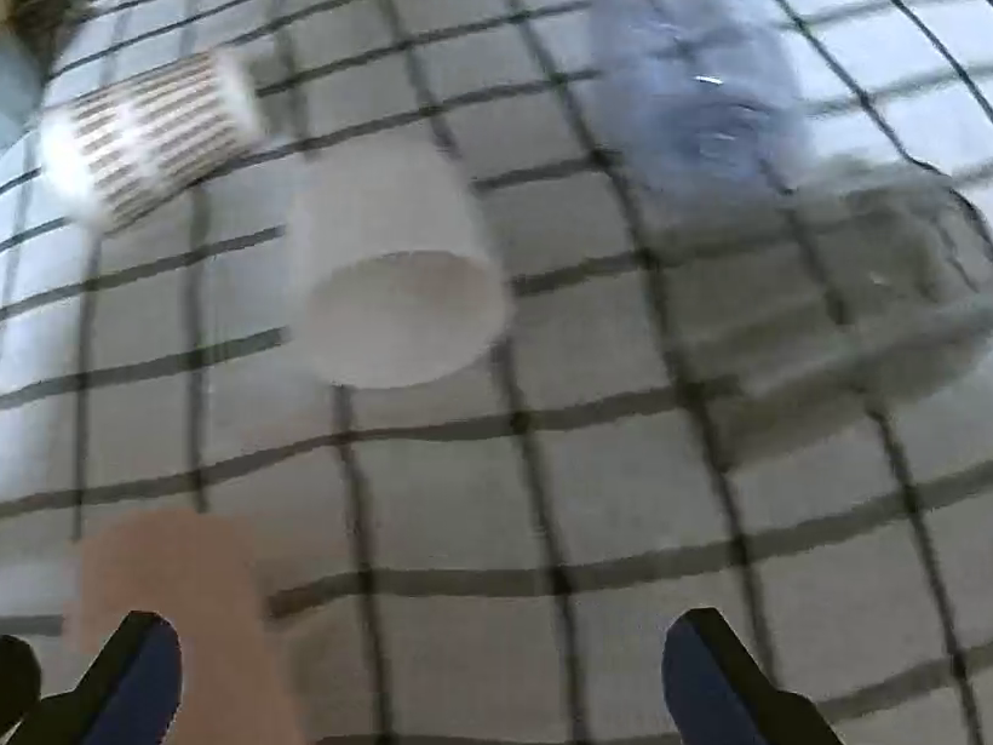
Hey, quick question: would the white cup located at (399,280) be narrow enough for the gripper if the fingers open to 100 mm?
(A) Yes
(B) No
A
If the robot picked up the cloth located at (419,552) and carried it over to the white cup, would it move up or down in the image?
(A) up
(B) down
A
